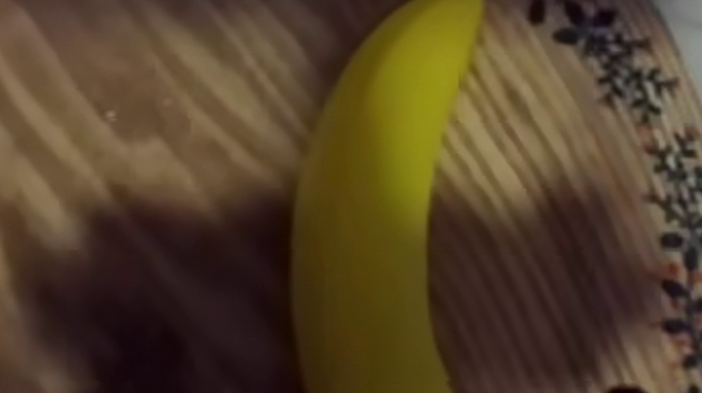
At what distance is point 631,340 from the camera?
204mm

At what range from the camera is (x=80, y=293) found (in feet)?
0.64

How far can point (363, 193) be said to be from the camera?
0.564ft

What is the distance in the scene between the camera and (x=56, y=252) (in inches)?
7.64

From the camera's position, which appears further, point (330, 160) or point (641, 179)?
point (641, 179)

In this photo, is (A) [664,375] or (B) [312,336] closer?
(B) [312,336]

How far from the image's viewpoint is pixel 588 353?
0.20m

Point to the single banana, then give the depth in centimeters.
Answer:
(381, 308), 17.2 centimeters

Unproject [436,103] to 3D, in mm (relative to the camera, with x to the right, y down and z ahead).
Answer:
(19, -21, 177)

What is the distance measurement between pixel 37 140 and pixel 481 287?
4.75 inches

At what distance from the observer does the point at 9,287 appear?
0.19 metres

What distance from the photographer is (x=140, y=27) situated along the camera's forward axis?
0.19 meters

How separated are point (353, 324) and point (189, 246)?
51 mm

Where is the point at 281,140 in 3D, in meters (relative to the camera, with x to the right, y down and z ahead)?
(-0.017, -0.014, 0.198)

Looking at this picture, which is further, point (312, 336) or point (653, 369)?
point (653, 369)

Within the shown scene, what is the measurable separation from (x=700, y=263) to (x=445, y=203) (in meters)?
0.07

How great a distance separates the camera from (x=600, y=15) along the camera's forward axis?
0.20 meters

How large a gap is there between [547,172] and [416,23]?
2.12 inches
